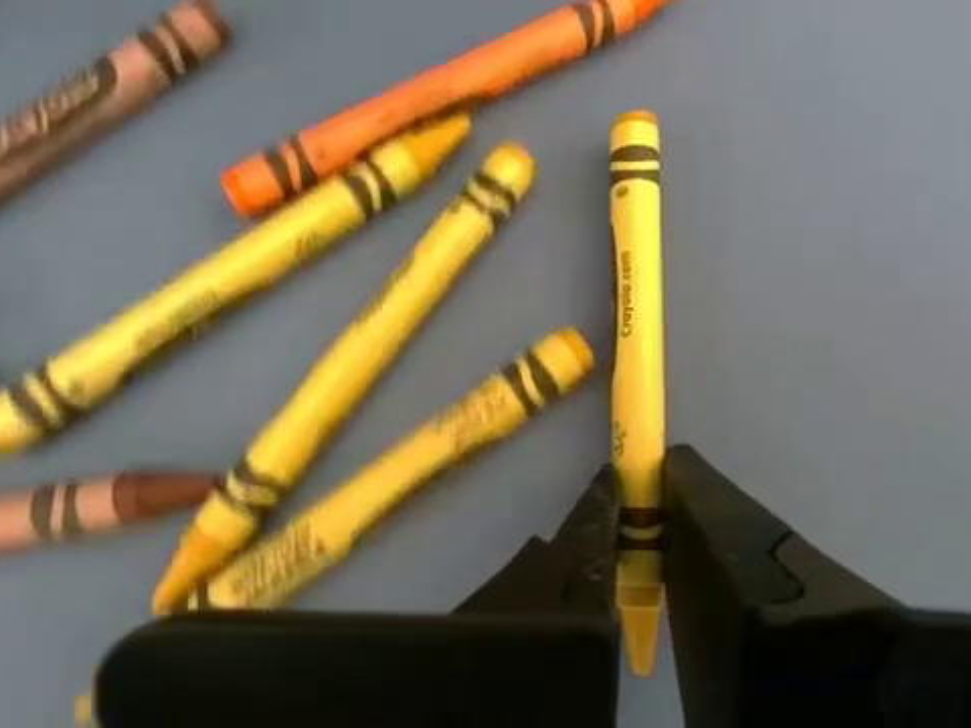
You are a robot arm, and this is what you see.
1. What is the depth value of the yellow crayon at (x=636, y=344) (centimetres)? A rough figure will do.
10
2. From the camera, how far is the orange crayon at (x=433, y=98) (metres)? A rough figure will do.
0.11
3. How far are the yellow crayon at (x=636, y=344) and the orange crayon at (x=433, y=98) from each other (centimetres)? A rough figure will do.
5
